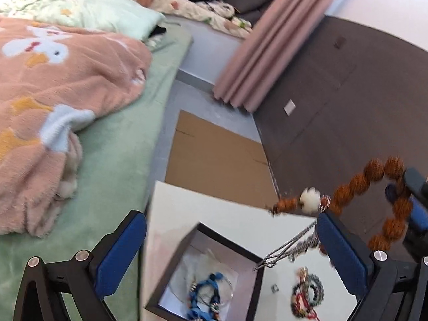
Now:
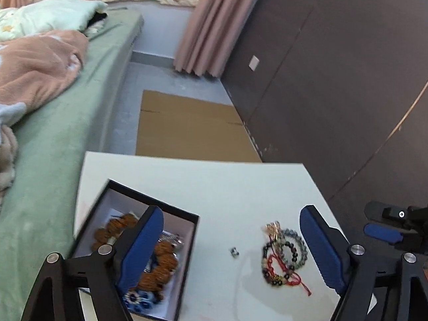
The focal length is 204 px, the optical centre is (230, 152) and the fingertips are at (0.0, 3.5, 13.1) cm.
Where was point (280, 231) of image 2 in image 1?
[307, 275]
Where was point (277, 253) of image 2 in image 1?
[303, 292]
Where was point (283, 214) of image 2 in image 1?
[310, 261]
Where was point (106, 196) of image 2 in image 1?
[194, 236]
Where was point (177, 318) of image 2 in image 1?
out of view
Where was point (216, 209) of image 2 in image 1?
[266, 252]
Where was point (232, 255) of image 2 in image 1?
[272, 291]
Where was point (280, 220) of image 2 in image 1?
[308, 266]
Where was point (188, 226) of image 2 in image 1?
[247, 263]
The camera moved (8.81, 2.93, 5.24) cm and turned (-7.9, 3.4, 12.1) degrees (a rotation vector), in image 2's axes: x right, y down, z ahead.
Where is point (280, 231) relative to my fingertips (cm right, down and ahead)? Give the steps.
Match in image 1: (307, 275)
Lens distortion: too large to triangulate
Depth by eye ≈ 29.4 cm
Right of the camera ≈ 7.8 cm
Down from the camera ≈ 12.3 cm
Offset = (right, down, depth) - fingertips = (7.8, 12.3, 29.4) - (0.0, 3.5, 13.1) = (7.8, 8.8, 16.3) cm
Between the fingers? no
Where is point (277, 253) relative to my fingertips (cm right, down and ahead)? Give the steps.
Match in image 1: (303, 292)
Lens distortion: too large to triangulate
Depth by eye ≈ 27.0 cm
Right of the camera ≈ 7.0 cm
Down from the camera ≈ 15.0 cm
Offset = (right, down, depth) - fingertips = (7.0, 15.0, 27.0) - (0.0, 3.5, 13.1) = (7.0, 11.5, 13.9) cm
Between the fingers? no
